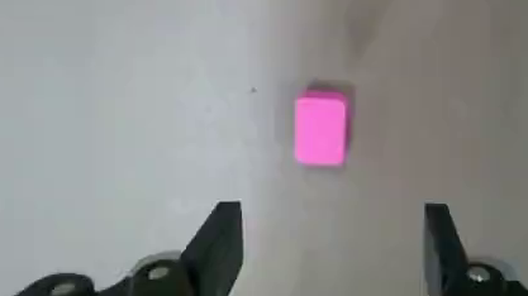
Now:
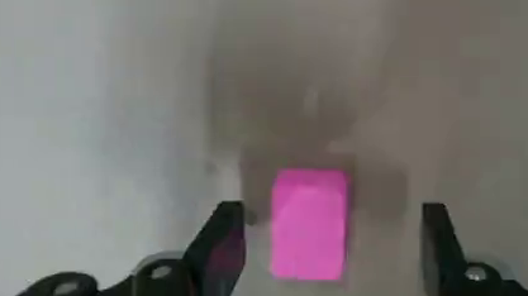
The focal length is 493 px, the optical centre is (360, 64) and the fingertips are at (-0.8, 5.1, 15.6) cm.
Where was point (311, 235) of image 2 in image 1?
[321, 135]
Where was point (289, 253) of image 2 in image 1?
[305, 147]
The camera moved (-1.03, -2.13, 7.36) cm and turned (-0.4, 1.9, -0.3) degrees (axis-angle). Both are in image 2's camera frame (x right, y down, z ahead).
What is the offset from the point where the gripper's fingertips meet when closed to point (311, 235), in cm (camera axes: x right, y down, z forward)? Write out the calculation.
Same point in image 1: (321, 135)
Lens distortion: small
Corrected for the turn = (321, 135) rotated by (0.4, -1.9, 0.3) degrees = (304, 131)
Shift in y = 131 - 235 = -104 px
Pixels from centre = 131 - 64 = 67 px
Depth = (focal length · move down - pixels from centre · move ahead) / shift = (493 · (-2.13) - 67 · 7.36) / (-104) = (-1050.09 - 493.12) / (-104) = -1543.21 / (-104) = 14.8 cm
Right of the camera = (x - centre x) · depth / focal length = (311 - 360) · 14.8 / 493 = -1.5 cm
Down from the camera = (y - centre y) · depth / focal length = (235 - 64) · 14.8 / 493 = 5.1 cm
Offset = (right, down, depth) - fingertips = (-1.5, 5.1, 14.8) - (-0.8, 5.1, 15.6) = (-0.7, 0.0, -0.8) cm
If I closed now, would that point be between the fingertips? yes
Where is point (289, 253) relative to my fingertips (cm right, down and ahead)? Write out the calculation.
Same point in image 1: (305, 147)
Lens distortion: small
Corrected for the turn = (305, 147) rotated by (0.4, -1.9, 0.3) degrees = (288, 143)
Shift in y = 143 - 253 = -110 px
Pixels from centre = 143 - 64 = 79 px
Depth = (focal length · move down - pixels from centre · move ahead) / shift = (493 · (-2.13) - 79 · 7.36) / (-110) = (-1050.09 - 581.44) / (-110) = -1631.53 / (-110) = 14.8 cm
Right of the camera = (x - centre x) · depth / focal length = (289 - 360) · 14.8 / 493 = -2.1 cm
Down from the camera = (y - centre y) · depth / focal length = (253 - 64) · 14.8 / 493 = 5.7 cm
Offset = (right, down, depth) - fingertips = (-2.1, 5.7, 14.8) - (-0.8, 5.1, 15.6) = (-1.3, 0.6, -0.8) cm
If I closed now, would that point be between the fingertips? yes
